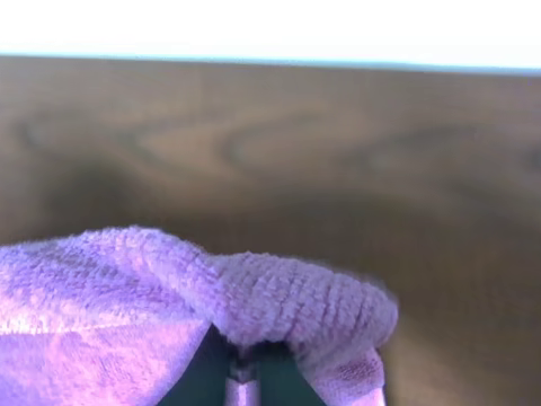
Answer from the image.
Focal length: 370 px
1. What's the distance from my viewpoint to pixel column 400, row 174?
Roughly 11.5 inches.
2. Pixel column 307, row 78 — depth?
Close to 13.5 inches.
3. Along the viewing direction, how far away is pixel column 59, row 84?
14.0 inches or so.
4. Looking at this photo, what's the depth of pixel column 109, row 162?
I'd estimate 12.2 inches.
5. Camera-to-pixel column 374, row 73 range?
Depth: 13.4 inches.
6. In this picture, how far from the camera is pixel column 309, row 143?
Somewhere near 12.2 inches.
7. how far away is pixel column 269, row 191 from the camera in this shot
11.5 inches.
